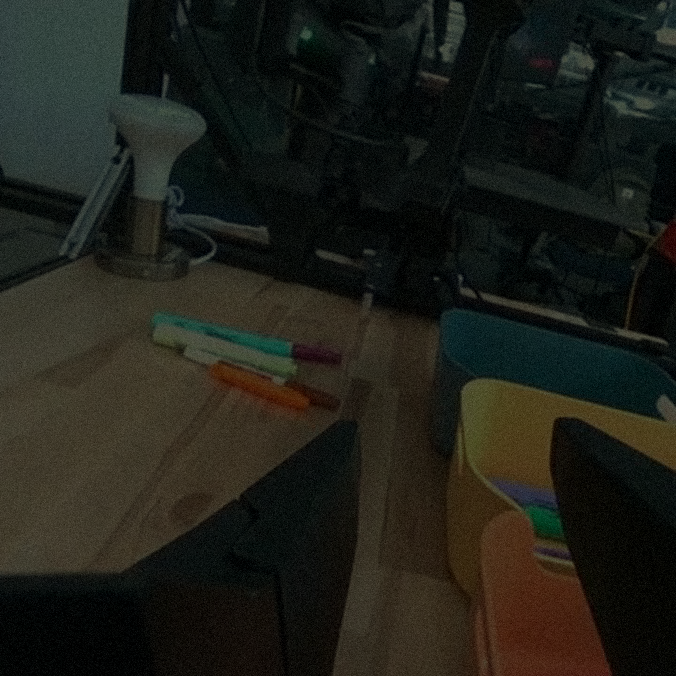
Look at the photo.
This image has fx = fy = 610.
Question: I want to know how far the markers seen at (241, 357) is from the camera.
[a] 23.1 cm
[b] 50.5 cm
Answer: b

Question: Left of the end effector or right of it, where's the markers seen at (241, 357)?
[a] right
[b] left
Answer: b

